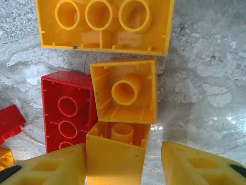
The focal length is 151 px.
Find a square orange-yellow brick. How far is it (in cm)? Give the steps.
Pixel: (125, 90)
Opposite edges: (94, 93), (156, 90)
Apparent size = sqrt((156 - 94)**2 + (93 - 90)**2) = 62 px
Physical size ~ 3.2 cm
Distance = focal length * physical size / apparent size = 151 * 3.2 / 62 = 7.8 cm
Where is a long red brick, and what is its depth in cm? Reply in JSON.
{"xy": [67, 111], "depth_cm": 9.1}
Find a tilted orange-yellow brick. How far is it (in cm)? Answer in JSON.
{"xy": [115, 161], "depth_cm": 7.7}
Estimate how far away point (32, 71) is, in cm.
11.4
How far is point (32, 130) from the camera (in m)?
0.135
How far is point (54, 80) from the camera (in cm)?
8.6
